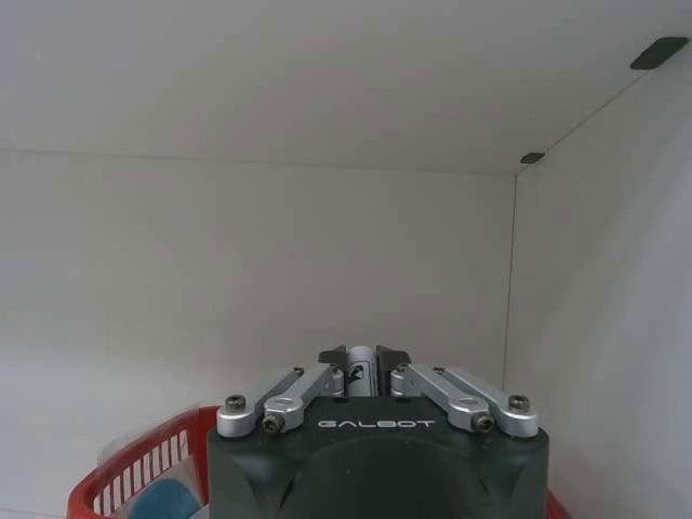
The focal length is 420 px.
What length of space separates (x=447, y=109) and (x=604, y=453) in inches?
7.33

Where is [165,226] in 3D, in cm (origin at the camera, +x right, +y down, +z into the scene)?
(-15.7, -3.3, 37.8)

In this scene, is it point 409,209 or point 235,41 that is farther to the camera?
point 409,209

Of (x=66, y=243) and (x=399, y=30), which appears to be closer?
(x=399, y=30)

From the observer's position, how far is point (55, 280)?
385 millimetres

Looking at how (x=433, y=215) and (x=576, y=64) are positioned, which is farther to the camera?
(x=433, y=215)

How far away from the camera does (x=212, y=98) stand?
0.790 feet

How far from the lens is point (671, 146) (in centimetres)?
16.1

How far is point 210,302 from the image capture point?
0.371 meters

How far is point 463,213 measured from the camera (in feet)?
1.164

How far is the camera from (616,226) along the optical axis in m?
0.195

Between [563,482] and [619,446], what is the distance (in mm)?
62

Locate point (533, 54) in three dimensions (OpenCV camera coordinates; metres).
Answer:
(0.079, -0.086, 0.172)

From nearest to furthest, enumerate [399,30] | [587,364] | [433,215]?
[399,30], [587,364], [433,215]

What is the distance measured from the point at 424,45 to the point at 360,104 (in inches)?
2.57

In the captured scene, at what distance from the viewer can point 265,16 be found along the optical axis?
16.1 centimetres

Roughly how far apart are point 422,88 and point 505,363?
0.769ft

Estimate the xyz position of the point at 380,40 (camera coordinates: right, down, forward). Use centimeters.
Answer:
(1.6, -9.1, 17.2)

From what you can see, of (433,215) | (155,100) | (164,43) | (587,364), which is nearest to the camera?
(164,43)

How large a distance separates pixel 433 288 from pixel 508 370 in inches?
3.45

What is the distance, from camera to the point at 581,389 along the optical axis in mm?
217

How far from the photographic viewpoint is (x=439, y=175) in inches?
14.08
